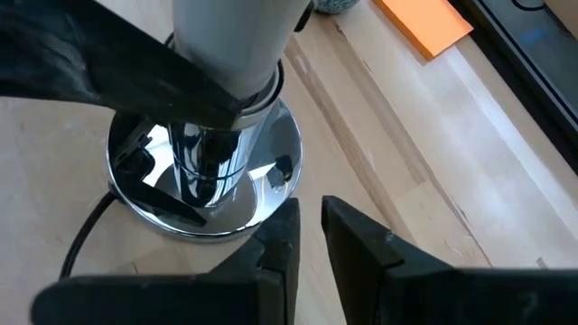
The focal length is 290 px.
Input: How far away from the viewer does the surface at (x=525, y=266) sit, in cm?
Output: approx. 18.9 centimeters
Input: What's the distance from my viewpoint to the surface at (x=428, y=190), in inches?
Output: approx. 7.6 inches
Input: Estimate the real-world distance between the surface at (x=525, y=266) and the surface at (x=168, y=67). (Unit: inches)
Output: approx. 9.2 inches
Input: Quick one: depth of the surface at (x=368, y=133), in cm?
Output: approx. 20.0 centimeters
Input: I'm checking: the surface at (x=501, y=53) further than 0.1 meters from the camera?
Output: yes
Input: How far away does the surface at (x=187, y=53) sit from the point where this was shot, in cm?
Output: approx. 7.2 centimeters
